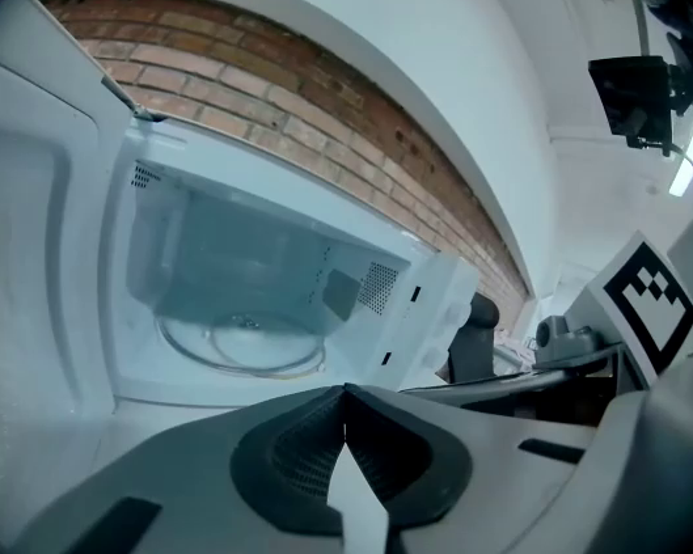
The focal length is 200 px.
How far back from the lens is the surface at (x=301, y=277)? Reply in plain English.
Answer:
The z-distance from the camera to the surface at (x=301, y=277) is 44.5 cm.
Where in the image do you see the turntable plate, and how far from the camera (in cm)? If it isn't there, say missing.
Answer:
(x=241, y=342), 25.6 cm
